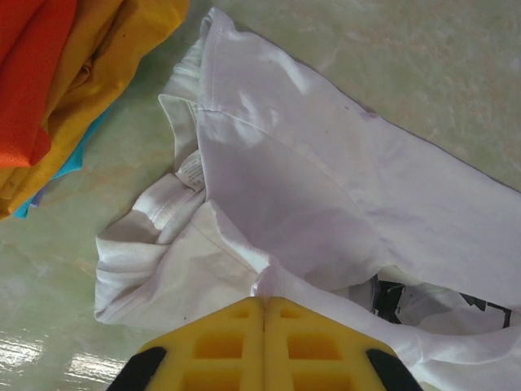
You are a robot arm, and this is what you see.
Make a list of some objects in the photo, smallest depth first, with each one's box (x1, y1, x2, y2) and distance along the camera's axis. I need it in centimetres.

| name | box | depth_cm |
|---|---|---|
| red-orange cloth | [0, 0, 77, 168] | 15.8 |
| mustard yellow cloth | [0, 0, 189, 218] | 18.4 |
| turquoise blue cloth | [13, 108, 110, 219] | 20.3 |
| purple cloth | [30, 187, 46, 207] | 21.4 |

